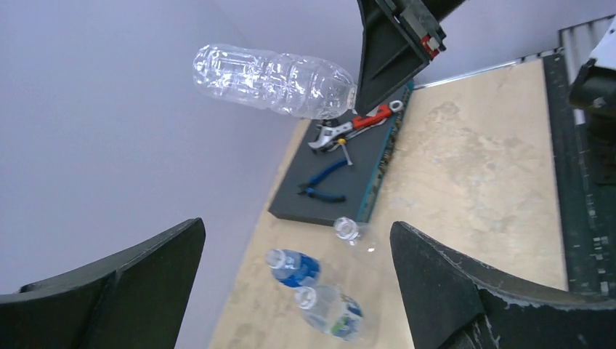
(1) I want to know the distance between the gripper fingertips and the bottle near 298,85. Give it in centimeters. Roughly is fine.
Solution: 20
